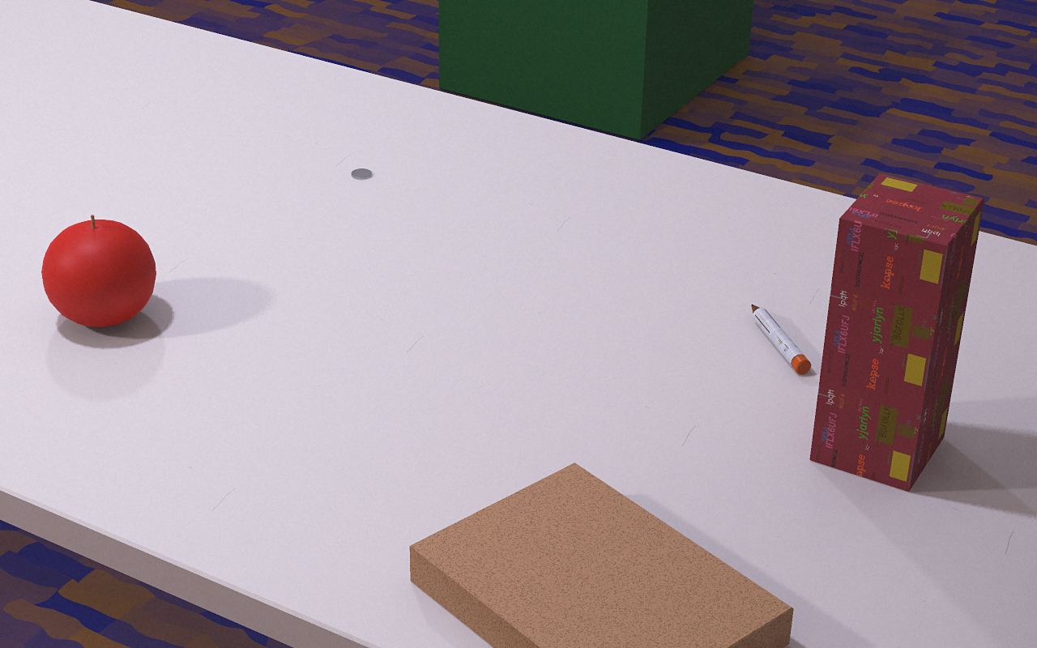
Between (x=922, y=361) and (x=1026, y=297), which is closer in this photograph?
(x=922, y=361)

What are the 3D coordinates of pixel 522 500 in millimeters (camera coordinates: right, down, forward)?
(3, 111, 1115)

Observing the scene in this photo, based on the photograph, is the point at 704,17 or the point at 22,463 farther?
the point at 704,17

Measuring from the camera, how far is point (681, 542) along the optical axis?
108.2 cm

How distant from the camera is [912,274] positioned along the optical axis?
3.616ft

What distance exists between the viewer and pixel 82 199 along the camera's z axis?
1.518m

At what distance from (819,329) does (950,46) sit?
94.25 inches

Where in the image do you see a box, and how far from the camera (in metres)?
[590,576], 1.053 metres

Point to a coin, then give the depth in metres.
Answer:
[361,173], 1.564 metres

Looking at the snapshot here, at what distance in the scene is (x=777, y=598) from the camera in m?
1.038

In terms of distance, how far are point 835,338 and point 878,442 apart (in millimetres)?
78

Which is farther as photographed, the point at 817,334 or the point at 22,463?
the point at 817,334

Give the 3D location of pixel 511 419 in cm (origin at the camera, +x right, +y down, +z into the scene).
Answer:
(-0.5, 6.7, 124.3)

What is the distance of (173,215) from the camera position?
1495 mm

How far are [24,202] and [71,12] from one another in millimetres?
442

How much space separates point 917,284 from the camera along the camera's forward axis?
110.4cm

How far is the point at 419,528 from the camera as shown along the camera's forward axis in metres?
1.136

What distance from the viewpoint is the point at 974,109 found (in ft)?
10.910

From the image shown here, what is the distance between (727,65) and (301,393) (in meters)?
2.314
